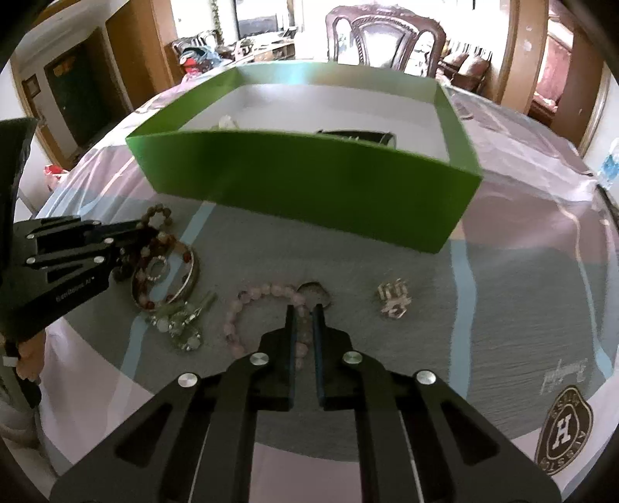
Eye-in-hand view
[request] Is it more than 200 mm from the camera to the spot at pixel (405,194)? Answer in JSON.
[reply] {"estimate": false}
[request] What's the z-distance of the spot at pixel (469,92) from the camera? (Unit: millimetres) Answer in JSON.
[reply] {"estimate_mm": 393}
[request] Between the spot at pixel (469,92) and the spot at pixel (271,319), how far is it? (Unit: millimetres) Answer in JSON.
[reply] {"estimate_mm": 673}
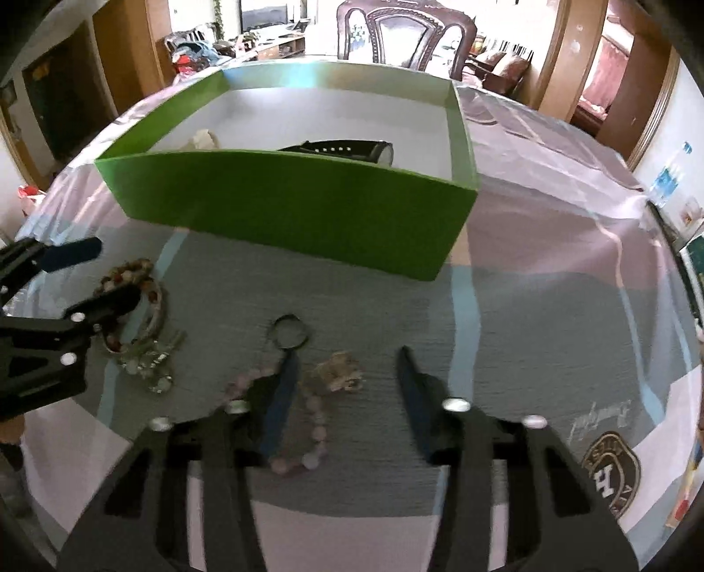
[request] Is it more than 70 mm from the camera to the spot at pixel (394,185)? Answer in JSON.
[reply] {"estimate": true}
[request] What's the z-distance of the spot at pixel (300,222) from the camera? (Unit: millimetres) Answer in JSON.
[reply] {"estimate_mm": 146}
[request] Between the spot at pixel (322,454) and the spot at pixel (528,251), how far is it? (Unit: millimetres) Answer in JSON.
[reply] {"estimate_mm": 202}
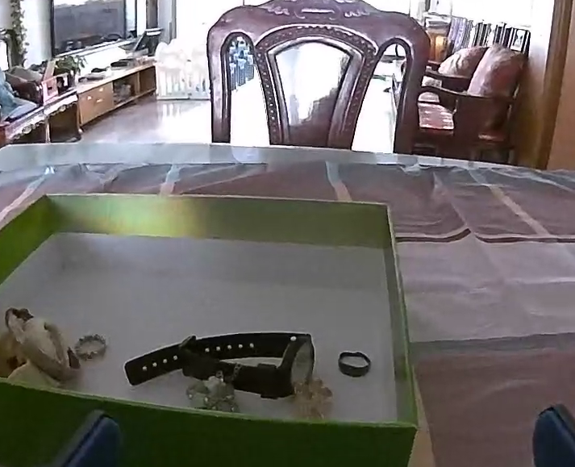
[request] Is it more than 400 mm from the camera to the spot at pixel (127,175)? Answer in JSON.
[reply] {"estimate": true}
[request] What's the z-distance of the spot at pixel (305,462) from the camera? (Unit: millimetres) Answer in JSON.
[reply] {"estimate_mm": 179}
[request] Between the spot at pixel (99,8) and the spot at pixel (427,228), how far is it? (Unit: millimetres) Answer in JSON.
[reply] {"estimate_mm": 4834}
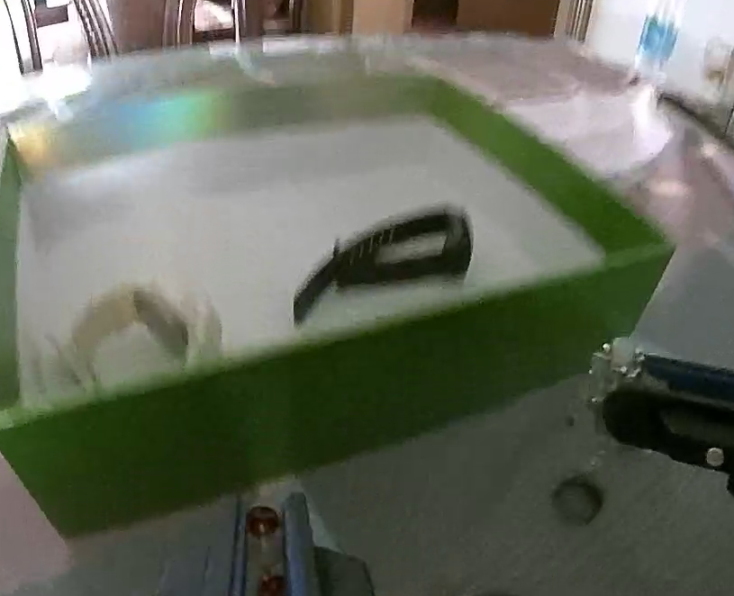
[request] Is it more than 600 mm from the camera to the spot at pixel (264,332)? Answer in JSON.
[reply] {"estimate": false}
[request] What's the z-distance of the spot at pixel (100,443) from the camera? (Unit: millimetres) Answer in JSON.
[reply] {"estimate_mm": 136}
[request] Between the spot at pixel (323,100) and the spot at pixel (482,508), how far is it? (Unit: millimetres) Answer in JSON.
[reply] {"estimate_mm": 249}
